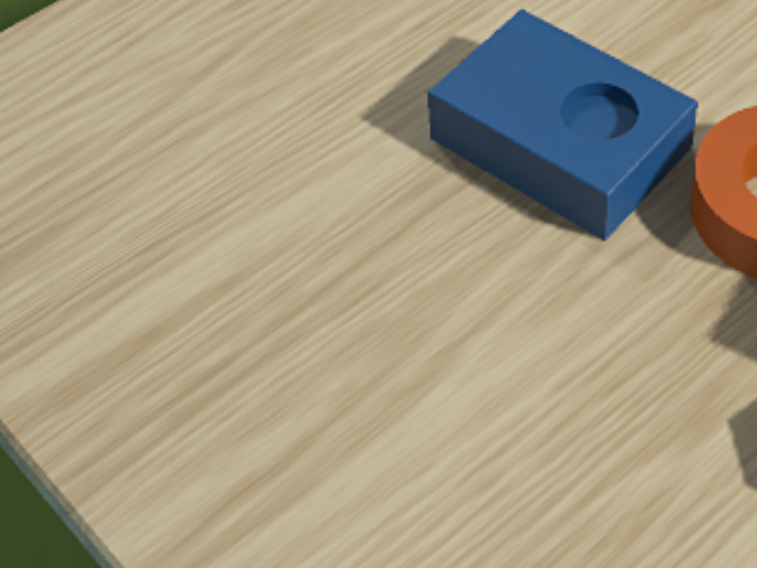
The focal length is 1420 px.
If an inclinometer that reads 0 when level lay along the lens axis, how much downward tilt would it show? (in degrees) roughly 53 deg
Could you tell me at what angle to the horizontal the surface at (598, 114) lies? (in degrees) roughly 0 deg
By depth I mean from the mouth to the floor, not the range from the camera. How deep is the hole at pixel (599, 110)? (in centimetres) roughly 0.6 centimeters
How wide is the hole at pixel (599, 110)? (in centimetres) roughly 2.6 centimeters
